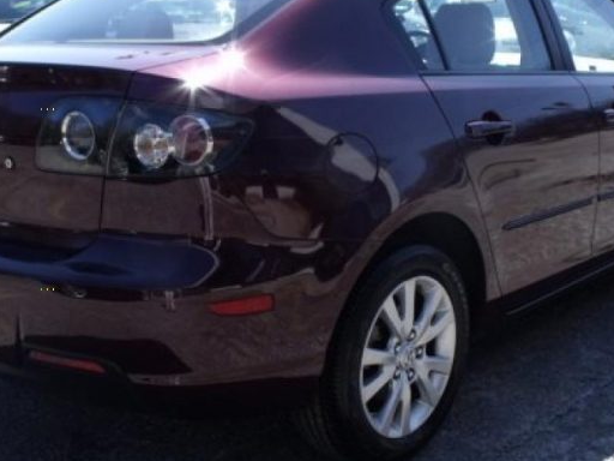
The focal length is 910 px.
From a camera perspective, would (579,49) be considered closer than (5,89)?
No

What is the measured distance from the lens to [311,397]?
2.63m

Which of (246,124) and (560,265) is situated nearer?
(246,124)

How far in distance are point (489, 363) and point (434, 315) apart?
902 millimetres

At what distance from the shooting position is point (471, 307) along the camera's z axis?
329cm

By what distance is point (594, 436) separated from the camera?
10.4ft

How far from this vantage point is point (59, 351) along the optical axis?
2383mm

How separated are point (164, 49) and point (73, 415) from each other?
1383 mm

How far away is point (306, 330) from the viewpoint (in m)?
2.49

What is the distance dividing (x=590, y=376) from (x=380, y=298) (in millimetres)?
1371

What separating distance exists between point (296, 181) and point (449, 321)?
0.92 metres

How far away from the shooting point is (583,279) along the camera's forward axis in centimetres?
385

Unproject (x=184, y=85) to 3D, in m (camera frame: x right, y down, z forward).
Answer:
(-0.31, -0.37, 2.32)

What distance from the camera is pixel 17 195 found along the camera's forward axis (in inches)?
98.7

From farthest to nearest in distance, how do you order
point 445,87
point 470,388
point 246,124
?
point 470,388, point 445,87, point 246,124

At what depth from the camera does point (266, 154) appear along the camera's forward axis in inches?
92.9

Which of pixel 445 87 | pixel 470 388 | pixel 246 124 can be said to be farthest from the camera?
pixel 470 388

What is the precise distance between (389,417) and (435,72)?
1.11 m

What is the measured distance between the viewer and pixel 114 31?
2.99 m

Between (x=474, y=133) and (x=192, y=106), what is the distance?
1088mm

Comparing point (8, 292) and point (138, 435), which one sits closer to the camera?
point (8, 292)

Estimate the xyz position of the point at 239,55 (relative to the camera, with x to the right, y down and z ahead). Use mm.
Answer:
(-188, -484, 2526)

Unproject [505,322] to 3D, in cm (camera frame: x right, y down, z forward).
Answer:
(74, 34, 342)
